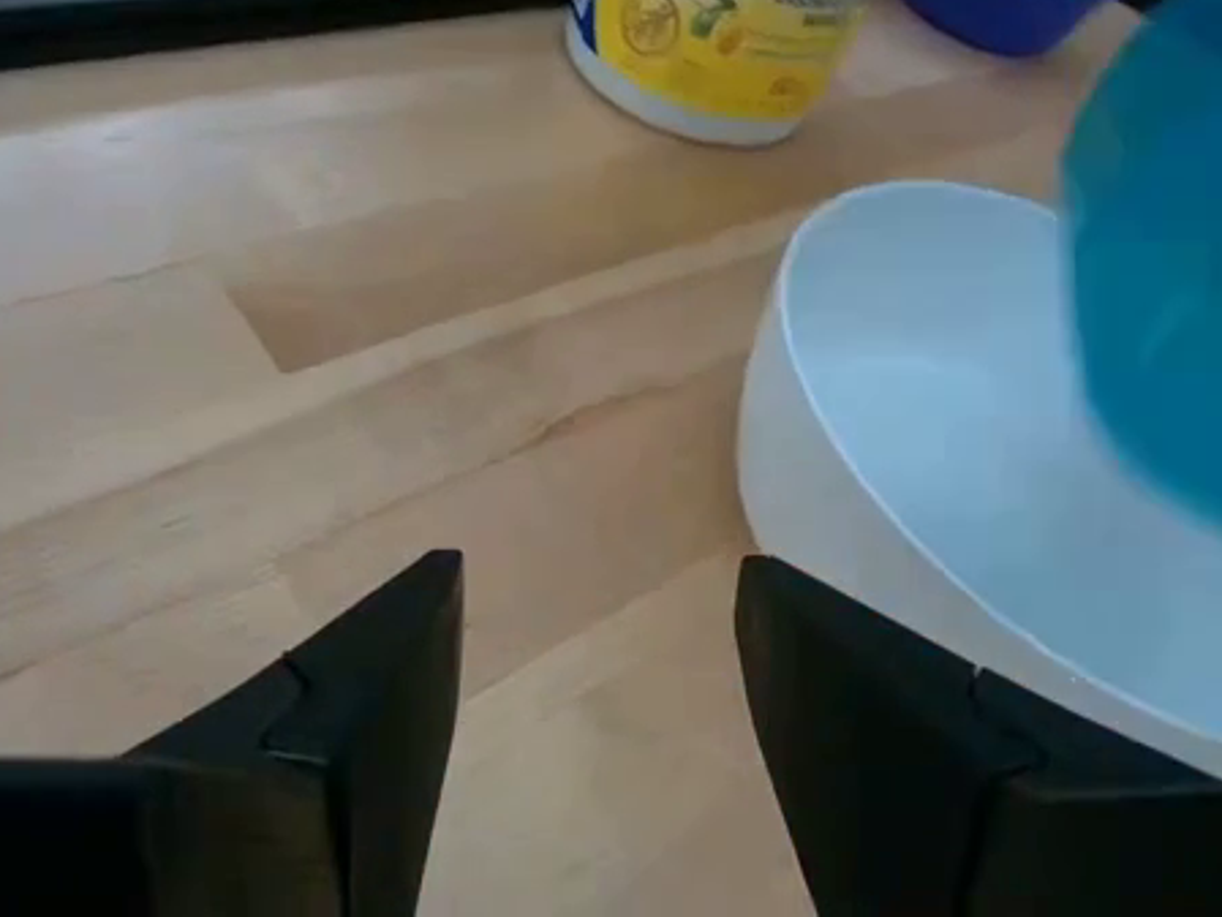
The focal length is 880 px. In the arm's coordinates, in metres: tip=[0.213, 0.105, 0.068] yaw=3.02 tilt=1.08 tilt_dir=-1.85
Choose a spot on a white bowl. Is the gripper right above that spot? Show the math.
White bowl: at (934, 482)
Where the gripper would land: (460, 790)
Offset right in the image ≈ 0.126 m
Offset up in the image ≈ 0.089 m
Image right, in the arm's axes = (cos(yaw), sin(yaw)) = (cos(3.02), sin(3.02)) = (-0.993, 0.121)
Image up, in the arm's axes = (-sin(yaw), cos(yaw)) = (-0.121, -0.993)
Move = offset right × image right + offset up × image up = 0.126 × (-0.993, 0.121) + 0.089 × (-0.121, -0.993) = (-0.136, -0.073) m
Target = tip + move = (0.213, 0.105) + (-0.136, -0.073) = (0.077, 0.032) m
Distance to move = √((-0.136)² + (-0.073)²) = 0.154 m
Lined up (within 0.02 m)? 0.154 ≥ 0.02, so no
